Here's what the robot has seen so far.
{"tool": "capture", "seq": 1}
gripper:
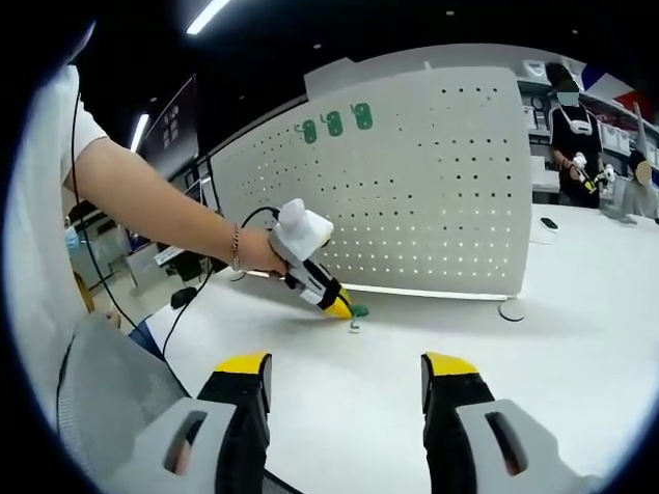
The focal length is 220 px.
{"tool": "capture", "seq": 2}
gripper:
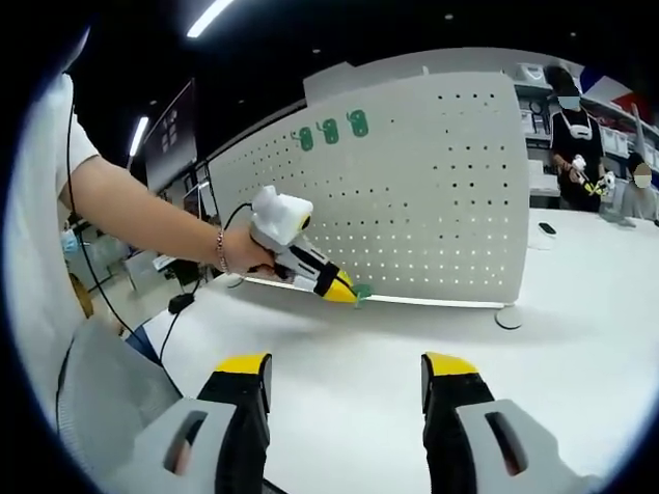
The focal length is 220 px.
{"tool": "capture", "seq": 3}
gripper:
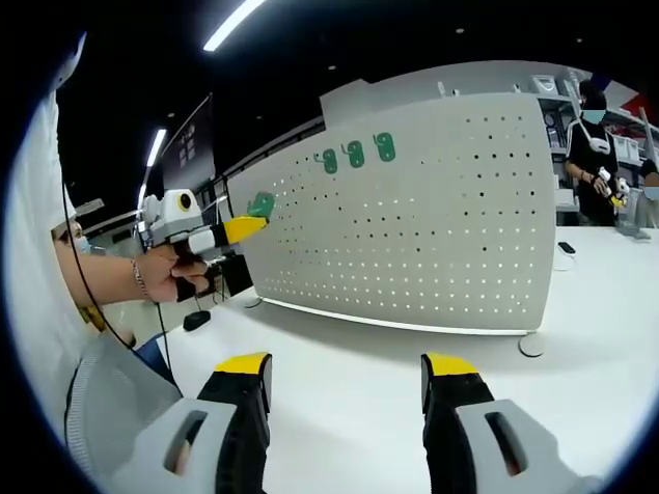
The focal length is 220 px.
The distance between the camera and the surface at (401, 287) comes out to 35.6 centimeters.
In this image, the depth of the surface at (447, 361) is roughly 8.3 centimeters.
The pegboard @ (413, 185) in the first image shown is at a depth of 30.4 centimeters.
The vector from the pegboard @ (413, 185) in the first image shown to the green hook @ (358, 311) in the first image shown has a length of 22.4 centimeters.
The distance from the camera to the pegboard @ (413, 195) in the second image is 30.4 centimeters.
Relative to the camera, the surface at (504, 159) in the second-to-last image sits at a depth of 21.0 centimeters.
